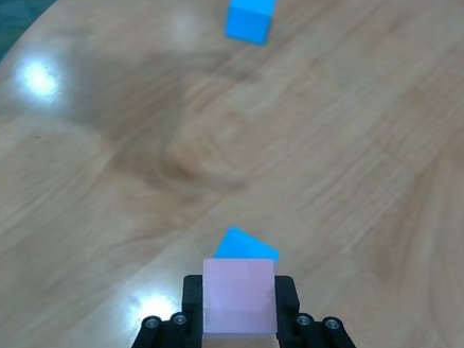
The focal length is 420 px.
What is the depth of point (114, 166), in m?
0.263
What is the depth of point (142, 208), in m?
0.253
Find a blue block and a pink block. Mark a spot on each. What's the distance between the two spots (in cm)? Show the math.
Blue block: pixel (237, 245), depth ≈ 21.7 cm
Pink block: pixel (239, 303), depth ≈ 15.5 cm
Offset in the image plane ≈ 1.2 cm
Depth offset = 21.7 − 15.5 = 6.2 cm
Distance = √(offset in the image plane² + depth offset²) = √(1.2² + 6.2²) = 6.3 cm
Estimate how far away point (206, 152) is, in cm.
27.3
